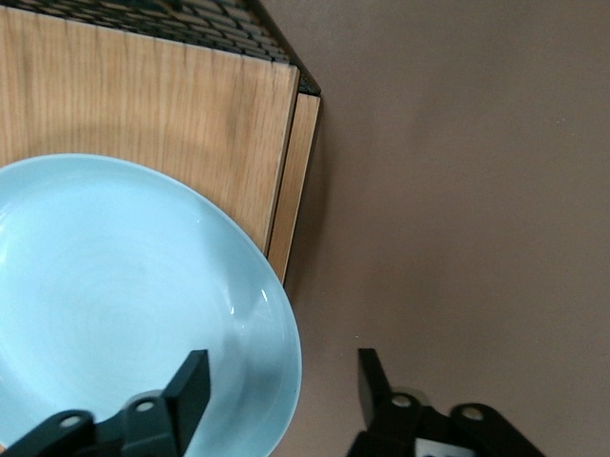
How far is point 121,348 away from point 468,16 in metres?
0.319

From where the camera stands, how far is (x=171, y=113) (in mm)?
153

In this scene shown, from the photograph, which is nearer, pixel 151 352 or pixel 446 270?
pixel 151 352

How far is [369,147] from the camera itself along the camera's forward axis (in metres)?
0.308

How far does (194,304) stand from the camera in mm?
173

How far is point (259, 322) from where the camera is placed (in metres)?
0.169

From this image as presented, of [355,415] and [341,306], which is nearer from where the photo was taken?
[341,306]

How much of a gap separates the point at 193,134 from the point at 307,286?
0.726 feet

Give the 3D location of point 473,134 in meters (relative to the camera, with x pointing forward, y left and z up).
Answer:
(0.296, -0.134, 0.077)

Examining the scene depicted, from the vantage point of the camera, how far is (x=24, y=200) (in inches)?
6.29

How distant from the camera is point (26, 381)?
180 millimetres

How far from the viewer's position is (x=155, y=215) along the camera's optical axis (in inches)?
6.40

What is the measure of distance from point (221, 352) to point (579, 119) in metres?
0.311

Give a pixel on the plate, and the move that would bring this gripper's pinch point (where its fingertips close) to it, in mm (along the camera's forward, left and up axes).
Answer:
(114, 305), offset (12, 82, 24)

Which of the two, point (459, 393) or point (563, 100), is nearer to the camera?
point (563, 100)

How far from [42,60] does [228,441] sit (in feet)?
0.629

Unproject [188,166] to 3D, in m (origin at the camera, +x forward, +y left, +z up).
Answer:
(0.158, 0.051, 0.027)

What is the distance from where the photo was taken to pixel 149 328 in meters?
0.179
